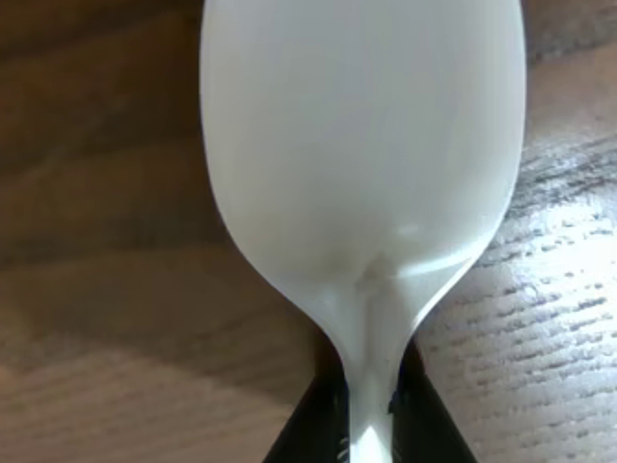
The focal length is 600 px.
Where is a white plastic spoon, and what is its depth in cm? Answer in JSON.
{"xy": [363, 78], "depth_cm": 6.7}
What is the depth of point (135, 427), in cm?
10.0
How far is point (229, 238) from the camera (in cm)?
8.2
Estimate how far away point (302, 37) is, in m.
0.066
